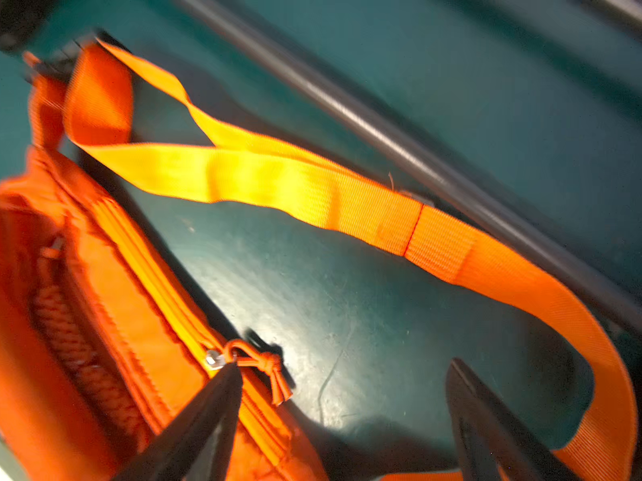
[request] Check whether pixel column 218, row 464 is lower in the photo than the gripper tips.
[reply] Yes
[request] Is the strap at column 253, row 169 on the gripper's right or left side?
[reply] left
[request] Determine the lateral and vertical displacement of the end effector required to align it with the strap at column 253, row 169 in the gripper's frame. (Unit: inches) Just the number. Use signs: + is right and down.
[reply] [-2.3, -1.7]
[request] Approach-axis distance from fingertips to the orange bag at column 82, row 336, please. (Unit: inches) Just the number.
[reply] 2.6
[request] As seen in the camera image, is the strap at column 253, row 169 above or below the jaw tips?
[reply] Above
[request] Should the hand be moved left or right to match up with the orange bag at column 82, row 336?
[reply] left
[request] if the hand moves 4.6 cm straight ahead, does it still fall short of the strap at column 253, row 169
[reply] Yes
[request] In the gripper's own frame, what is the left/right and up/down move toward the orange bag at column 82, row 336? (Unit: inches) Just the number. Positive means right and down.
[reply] [-6.7, 1.9]
